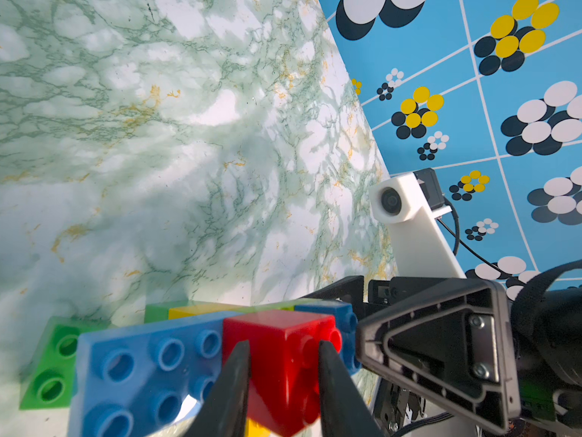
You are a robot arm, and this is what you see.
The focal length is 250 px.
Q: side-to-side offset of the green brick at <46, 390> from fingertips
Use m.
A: About 0.102 m left.
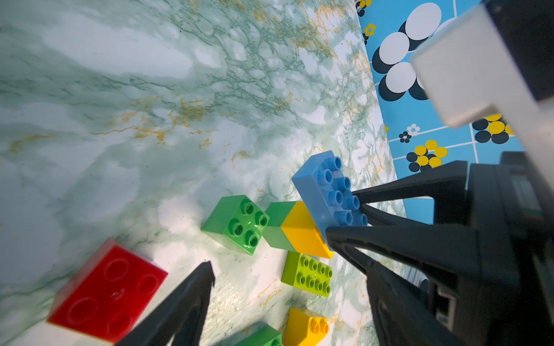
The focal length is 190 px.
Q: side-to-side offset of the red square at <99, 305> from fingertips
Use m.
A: About 0.086 m left.
